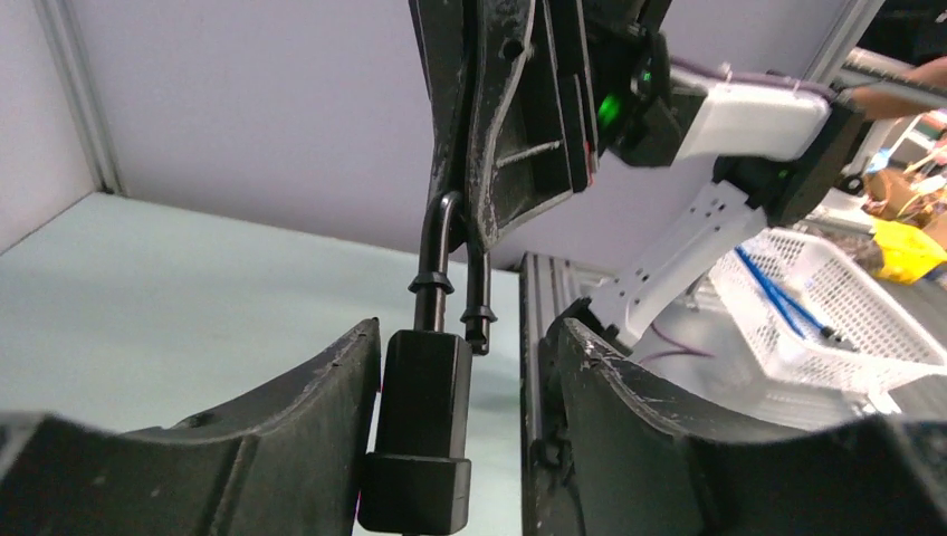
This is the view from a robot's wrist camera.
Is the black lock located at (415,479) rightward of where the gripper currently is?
no
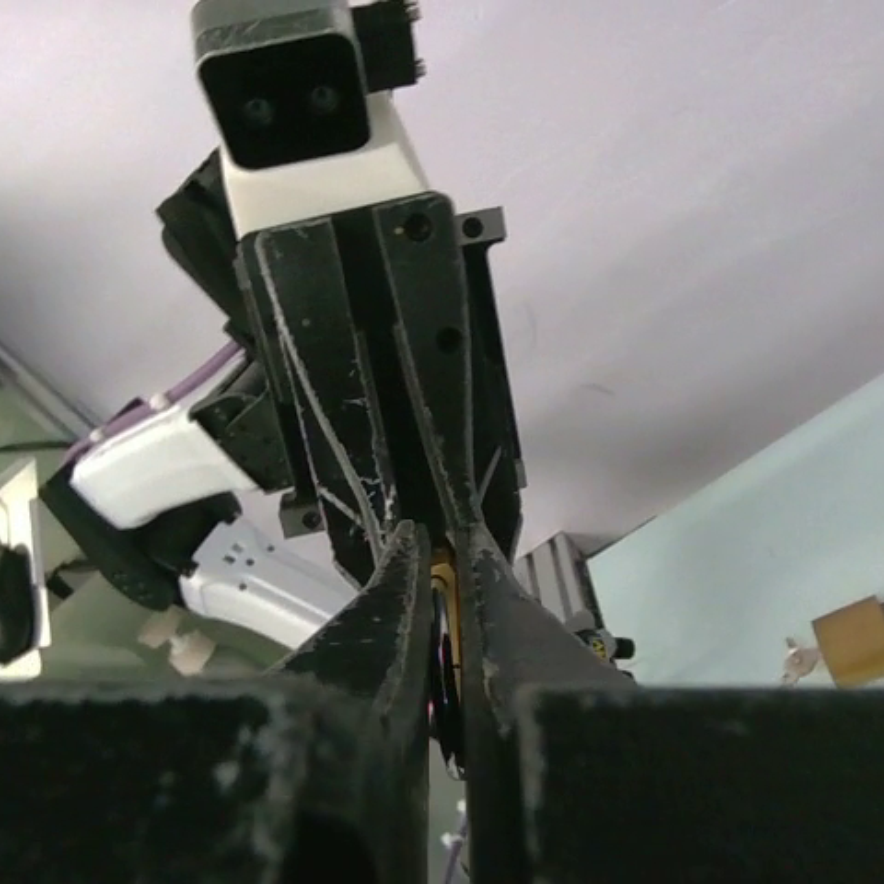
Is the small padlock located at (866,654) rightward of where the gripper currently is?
yes
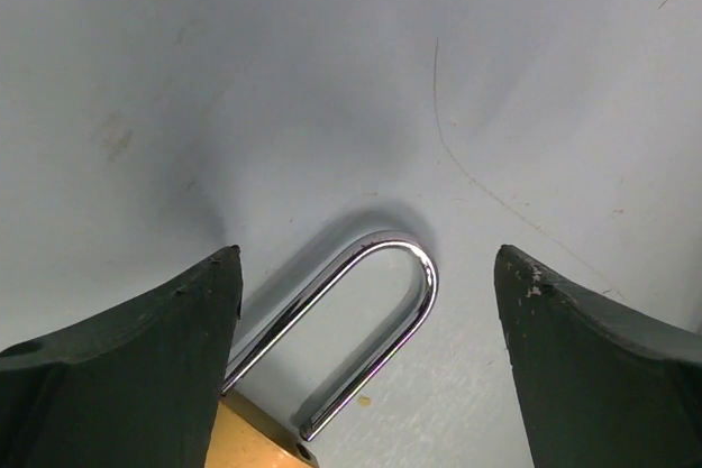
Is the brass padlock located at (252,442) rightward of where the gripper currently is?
no
